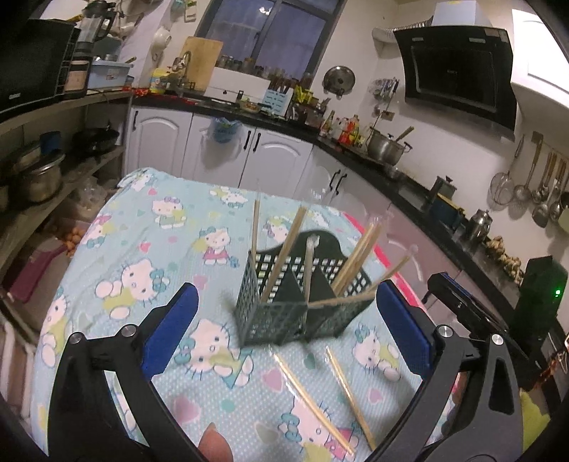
Question: From the camera's viewpoint, is the dark green perforated utensil holder seen at (285, 313) closer in than the pale blue cartoon-cat cloth seen at (149, 256)? Write 1 for yes and 0 for no.
Answer: 1

Question: From the camera's viewpoint, is the spot at (164, 227) closer in than the spot at (434, 93)? Write 1 for yes and 0 for no.
Answer: 1

Question: From the camera's viewpoint, is the spot at (137, 289) closer in than the spot at (120, 136)? Write 1 for yes and 0 for no.
Answer: 1

Question: From the camera's viewpoint, is the spot at (330, 382) closer in than the spot at (254, 60)? Write 1 for yes and 0 for no.
Answer: 1

Question: Need depth of the spot at (213, 192) from the camera. A rough figure will do.
Answer: around 61 centimeters

Question: distance from the pale blue cartoon-cat cloth seen at (149, 256) to the dark green perforated utensil holder seen at (285, 313)? A rough figure will do.
Answer: around 26 centimeters

